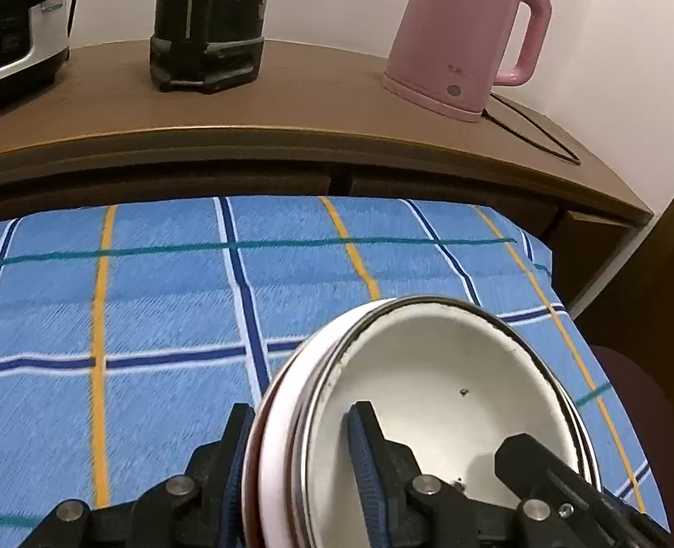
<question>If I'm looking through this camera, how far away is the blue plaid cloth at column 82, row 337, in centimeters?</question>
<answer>The depth is 15.3 centimeters.</answer>
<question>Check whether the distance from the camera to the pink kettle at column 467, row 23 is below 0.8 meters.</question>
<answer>yes</answer>
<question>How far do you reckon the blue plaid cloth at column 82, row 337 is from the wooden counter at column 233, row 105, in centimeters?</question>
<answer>My estimate is 21.7 centimeters.</answer>
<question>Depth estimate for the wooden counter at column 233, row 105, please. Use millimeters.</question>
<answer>Around 279 millimeters.</answer>
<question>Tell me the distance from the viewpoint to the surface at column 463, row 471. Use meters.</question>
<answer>Estimated at 0.128 meters.</answer>
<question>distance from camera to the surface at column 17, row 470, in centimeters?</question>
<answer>Maybe 9.8 centimeters.</answer>
